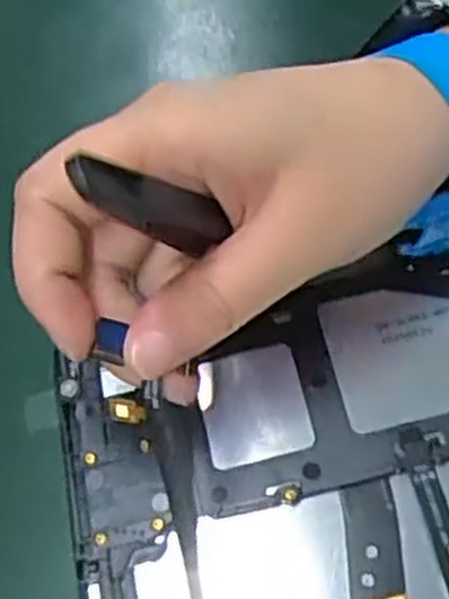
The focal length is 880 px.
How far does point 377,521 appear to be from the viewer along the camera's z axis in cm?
22.4

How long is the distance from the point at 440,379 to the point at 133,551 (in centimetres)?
9.2

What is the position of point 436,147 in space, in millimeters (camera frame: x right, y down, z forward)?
(54, -39, 218)

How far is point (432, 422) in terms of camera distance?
234 mm

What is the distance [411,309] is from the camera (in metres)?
0.248

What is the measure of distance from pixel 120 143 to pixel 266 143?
0.033 meters

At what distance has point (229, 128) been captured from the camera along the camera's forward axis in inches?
7.79

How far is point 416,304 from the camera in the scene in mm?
249

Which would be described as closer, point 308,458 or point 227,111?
point 227,111

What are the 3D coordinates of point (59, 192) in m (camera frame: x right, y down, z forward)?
(-0.037, -0.024, 0.199)

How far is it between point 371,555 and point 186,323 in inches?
2.98

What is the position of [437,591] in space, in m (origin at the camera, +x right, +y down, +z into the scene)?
(0.052, 0.071, 0.214)

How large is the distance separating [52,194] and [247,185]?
0.044 m

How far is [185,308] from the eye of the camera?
205mm

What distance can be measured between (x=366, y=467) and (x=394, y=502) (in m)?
0.012

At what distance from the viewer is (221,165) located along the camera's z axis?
0.200 m

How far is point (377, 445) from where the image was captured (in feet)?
0.764

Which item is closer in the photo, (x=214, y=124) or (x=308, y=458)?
(x=214, y=124)

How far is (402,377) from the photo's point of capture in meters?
0.240

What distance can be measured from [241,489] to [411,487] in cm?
4.4
